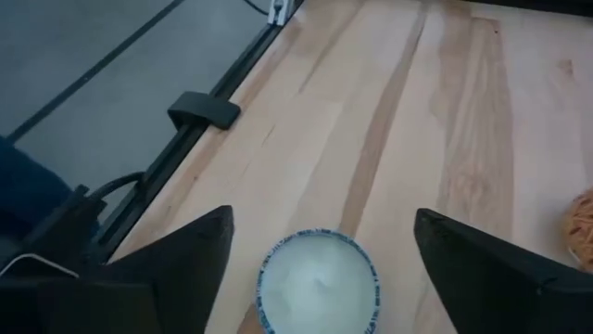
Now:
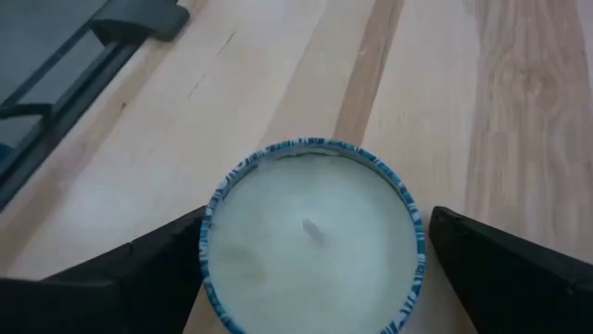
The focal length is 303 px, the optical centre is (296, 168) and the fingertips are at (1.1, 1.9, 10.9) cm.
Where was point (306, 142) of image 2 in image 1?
[320, 231]
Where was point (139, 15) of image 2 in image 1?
[203, 109]
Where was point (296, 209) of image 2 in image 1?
[311, 270]
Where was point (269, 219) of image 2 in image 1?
[295, 275]
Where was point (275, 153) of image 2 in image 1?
[302, 235]
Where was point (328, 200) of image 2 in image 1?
[330, 267]
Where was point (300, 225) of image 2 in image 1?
[313, 281]
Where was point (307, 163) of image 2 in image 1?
[319, 241]
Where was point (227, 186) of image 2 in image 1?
[273, 253]
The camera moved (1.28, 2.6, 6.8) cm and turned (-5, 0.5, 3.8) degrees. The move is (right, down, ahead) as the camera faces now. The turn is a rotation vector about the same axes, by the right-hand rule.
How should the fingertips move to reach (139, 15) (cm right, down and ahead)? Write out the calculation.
In image 1: (203, 109)
Lens distortion: small
Corrected for the turn = (203, 109) rotated by (5, -0.5, -3.8) degrees = (193, 87)
Parallax in y = 87 - 15 = 72 px
Pixels from centre = 87 - 168 = -81 px
Depth = (focal length · move down - pixels from centre · move ahead) / parallax = (303 · 2.6 - (-81) · 6.8) / 72 = (787.8 - (-550.8)) / 72 = 1338.6 / 72 = 18.6 cm
Right of the camera ≈ -9.8 cm
Down from the camera ≈ -9.5 cm
Offset = (right, down, depth) - fingertips = (-9.8, -9.5, 18.6) - (1.1, 1.9, 10.9) = (-10.9, -11.4, 7.7) cm
Between the fingers? no
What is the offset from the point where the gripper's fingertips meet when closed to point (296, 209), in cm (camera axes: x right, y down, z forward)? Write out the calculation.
In image 1: (311, 270)
Lens distortion: small
Corrected for the turn = (311, 270) rotated by (5, -0.5, -3.8) degrees = (314, 240)
Parallax in y = 240 - 209 = 31 px
Pixels from centre = 240 - 168 = 72 px
Depth = (focal length · move down - pixels from centre · move ahead) / parallax = (303 · 2.6 - 72 · 6.8) / 31 = (787.8 - 489.6) / 31 = 298.2 / 31 = 9.6 cm
Right of the camera = (x - centre x) · depth / focal length = (296 - 296) · 9.6 / 303 = 0.0 cm
Down from the camera = (y - centre y) · depth / focal length = (209 - 168) · 9.6 / 303 = 1.3 cm
Offset = (right, down, depth) - fingertips = (0.0, 1.3, 9.6) - (1.1, 1.9, 10.9) = (-1.1, -0.6, -1.3) cm
Between the fingers? yes
